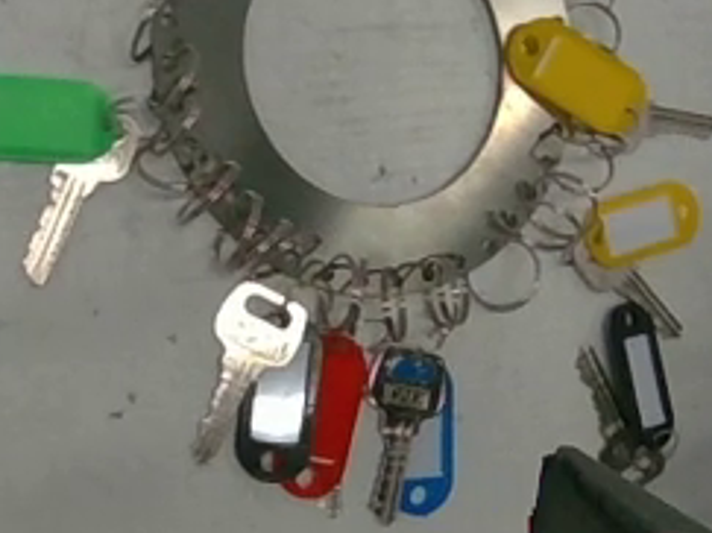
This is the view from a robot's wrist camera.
How much is the width of the yellow key at [566, 71]? Use centimetres. -> approximately 2.5 cm
longest dimension the yellow key at [566, 71]
Use centimetres. -> approximately 4.9 cm
